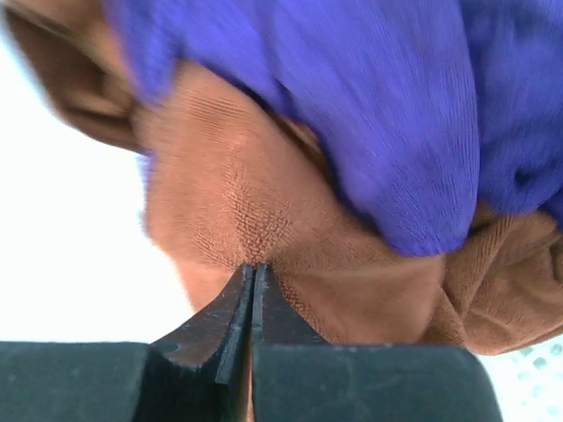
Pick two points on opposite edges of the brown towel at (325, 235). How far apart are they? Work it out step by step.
Physical size ≈ 28.6 cm
Opposite edges: (50, 98), (538, 341)
Size in pixels = √((538 - 50)² + (341 - 98)²) = 545 px
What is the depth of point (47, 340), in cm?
37.9
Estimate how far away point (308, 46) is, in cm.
14.9
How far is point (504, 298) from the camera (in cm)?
19.4
